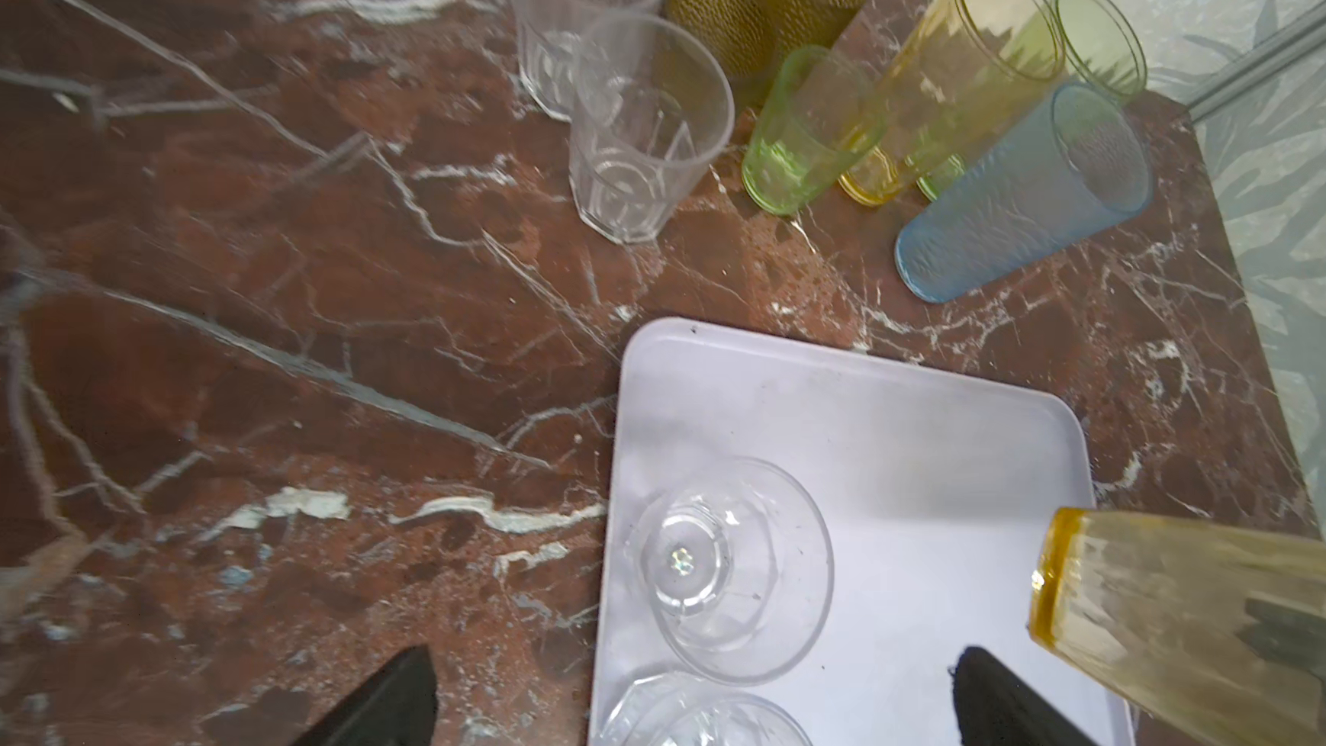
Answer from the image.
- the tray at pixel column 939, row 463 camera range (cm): 38
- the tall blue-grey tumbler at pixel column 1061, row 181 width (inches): 3
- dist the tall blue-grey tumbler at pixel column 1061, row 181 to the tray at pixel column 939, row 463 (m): 0.18
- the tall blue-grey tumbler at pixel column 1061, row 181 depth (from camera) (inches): 11
